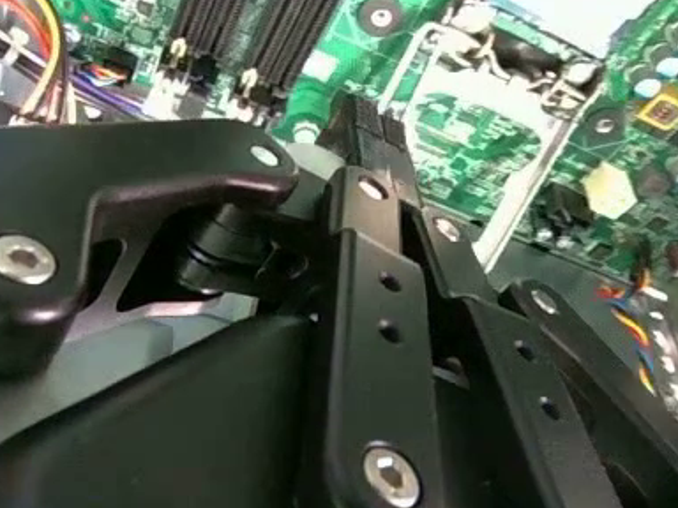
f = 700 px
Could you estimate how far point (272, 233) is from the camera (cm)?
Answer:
11.8 centimeters.
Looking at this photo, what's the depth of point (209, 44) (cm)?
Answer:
18.7 centimeters.
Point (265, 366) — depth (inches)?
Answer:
3.2 inches.
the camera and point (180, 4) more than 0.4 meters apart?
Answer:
No.
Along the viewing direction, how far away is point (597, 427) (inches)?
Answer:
4.5 inches.
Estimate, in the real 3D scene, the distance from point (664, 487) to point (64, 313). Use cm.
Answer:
8.7 centimeters.
